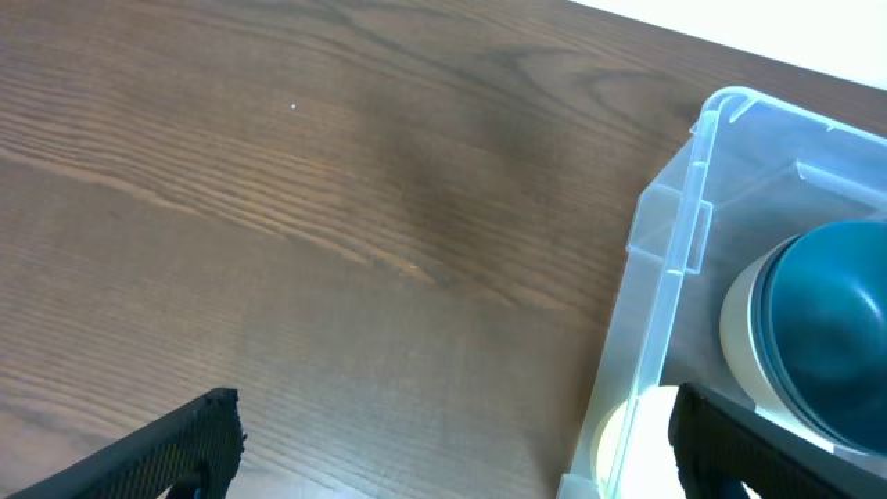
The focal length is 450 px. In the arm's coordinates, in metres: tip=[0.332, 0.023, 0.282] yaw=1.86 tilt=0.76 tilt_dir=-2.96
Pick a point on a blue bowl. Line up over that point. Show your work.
Blue bowl: pixel (821, 337)
Going straight down, the gripper lands at: (410, 393)
Error right in the image ≈ 0.340 m
Error up in the image ≈ 0.046 m
Image right, in the arm's axes = (cos(yaw), sin(yaw)) = (cos(1.86), sin(1.86)) = (-0.285, 0.958)
Image up, in the arm's axes = (-sin(yaw), cos(yaw)) = (-0.958, -0.285)
Move = error right × image right + error up × image up = 0.340 × (-0.285, 0.958) + 0.046 × (-0.958, -0.285) = (-0.141, 0.313) m
Target = tip + move = (0.332, 0.023) + (-0.141, 0.313) = (0.191, 0.336) m
Length of the move = √((-0.141)² + 0.313²) = 0.343 m
Lined up to begin with (within 0.02 m)? 0.343 ≥ 0.02, so no
